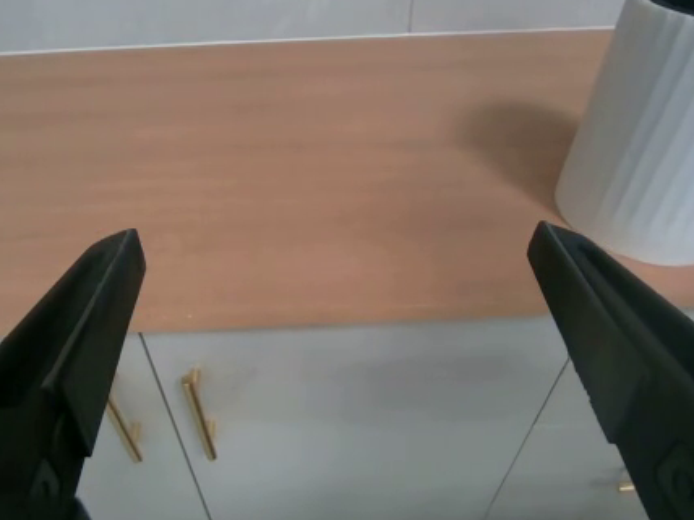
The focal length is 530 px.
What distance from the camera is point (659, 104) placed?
1.264ft

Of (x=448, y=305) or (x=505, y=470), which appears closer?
(x=448, y=305)

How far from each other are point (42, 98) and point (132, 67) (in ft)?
0.451

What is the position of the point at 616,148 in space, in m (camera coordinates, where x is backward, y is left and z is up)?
(-0.423, -0.206, 0.086)

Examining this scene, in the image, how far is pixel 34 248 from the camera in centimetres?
45.3

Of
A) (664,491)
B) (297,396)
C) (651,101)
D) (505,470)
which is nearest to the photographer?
(664,491)

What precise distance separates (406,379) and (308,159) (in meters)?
0.255

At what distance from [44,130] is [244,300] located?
1.280ft

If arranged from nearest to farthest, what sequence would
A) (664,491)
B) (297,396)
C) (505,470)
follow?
1. (664,491)
2. (297,396)
3. (505,470)

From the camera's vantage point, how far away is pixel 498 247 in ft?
1.573

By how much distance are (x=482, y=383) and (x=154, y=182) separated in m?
0.385

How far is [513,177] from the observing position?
1.839ft

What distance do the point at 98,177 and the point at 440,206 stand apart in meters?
0.355

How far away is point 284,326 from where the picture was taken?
0.403 metres

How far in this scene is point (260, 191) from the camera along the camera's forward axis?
1.727ft

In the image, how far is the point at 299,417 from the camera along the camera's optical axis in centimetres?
52.5

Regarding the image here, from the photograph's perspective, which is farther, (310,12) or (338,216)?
(310,12)

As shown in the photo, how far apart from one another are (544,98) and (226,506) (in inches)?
27.25

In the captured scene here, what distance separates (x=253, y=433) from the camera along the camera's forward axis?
54.3cm

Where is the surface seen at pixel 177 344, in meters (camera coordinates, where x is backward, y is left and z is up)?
(-0.407, 0.136, -0.067)

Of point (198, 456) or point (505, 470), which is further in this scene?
point (505, 470)

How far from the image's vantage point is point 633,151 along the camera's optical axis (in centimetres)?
41.3

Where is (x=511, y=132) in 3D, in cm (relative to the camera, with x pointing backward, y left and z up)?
(-63.2, -18.9, 14.9)
